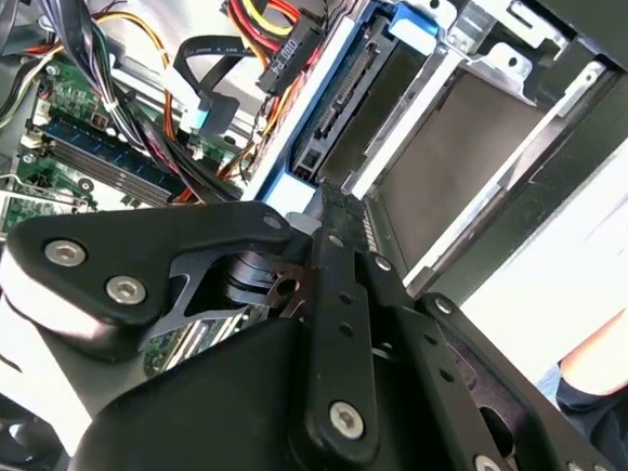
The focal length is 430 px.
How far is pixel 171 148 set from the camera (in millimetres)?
256

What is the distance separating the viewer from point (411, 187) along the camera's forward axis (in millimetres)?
285

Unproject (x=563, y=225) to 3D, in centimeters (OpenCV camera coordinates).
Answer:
(21.5, -0.8, 37.5)

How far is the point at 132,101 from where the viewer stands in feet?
0.810

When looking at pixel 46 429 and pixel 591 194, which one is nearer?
pixel 46 429

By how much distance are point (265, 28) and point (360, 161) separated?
0.066 metres

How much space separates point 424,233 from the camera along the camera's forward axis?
0.242m

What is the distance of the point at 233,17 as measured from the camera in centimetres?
14.7

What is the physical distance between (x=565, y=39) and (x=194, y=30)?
0.764 feet

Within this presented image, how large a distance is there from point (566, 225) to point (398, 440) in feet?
1.204

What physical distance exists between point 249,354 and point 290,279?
0.137ft

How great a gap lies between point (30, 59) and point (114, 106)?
0.319 feet

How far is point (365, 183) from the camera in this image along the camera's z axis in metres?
0.182

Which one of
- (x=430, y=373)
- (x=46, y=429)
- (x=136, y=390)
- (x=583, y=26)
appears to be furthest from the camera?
(x=46, y=429)

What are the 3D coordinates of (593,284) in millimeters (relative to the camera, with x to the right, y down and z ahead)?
(263, 46, 408)

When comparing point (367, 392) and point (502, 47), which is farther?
point (502, 47)

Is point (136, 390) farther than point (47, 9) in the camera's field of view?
No

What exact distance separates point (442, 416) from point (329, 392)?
2.1cm

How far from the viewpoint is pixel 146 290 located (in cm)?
7.3

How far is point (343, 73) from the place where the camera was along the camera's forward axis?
0.550 ft

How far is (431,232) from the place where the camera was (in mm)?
237

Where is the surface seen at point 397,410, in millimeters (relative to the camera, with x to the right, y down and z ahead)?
(15, 32, 78)

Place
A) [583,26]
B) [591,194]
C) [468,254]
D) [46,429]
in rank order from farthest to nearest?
[591,194] → [46,429] → [468,254] → [583,26]
